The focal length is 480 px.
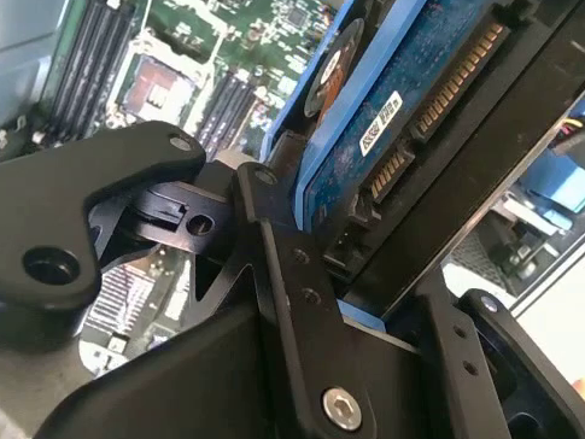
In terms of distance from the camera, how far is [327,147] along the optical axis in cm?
12.8

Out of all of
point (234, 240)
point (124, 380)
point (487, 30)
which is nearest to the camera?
point (124, 380)

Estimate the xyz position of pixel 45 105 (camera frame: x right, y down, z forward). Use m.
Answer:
(-0.233, -0.108, 0.452)

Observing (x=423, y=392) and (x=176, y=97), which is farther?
(x=176, y=97)

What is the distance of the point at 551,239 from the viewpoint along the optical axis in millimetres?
332

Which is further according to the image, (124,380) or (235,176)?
(235,176)

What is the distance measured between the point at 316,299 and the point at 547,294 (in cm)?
30.8

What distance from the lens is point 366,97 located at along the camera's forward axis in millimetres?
120

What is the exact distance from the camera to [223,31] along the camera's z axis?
0.400m

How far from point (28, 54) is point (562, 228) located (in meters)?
0.423

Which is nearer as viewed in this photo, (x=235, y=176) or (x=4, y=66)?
(x=235, y=176)

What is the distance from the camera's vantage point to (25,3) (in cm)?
33.5

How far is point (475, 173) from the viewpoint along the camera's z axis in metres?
0.093

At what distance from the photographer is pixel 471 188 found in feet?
0.308

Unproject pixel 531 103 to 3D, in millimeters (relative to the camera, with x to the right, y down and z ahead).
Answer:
(44, -21, 84)

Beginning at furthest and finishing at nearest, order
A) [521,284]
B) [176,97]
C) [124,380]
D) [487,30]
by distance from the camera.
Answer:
1. [176,97]
2. [521,284]
3. [487,30]
4. [124,380]

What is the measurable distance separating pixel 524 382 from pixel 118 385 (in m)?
0.083

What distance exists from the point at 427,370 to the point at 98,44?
1.374 ft

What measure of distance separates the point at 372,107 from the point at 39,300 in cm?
8.3

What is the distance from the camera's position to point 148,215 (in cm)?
10.6

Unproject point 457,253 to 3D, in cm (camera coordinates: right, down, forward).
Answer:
(12.0, 2.5, 34.4)

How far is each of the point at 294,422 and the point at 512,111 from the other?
2.58 inches

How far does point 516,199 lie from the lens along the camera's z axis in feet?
1.024
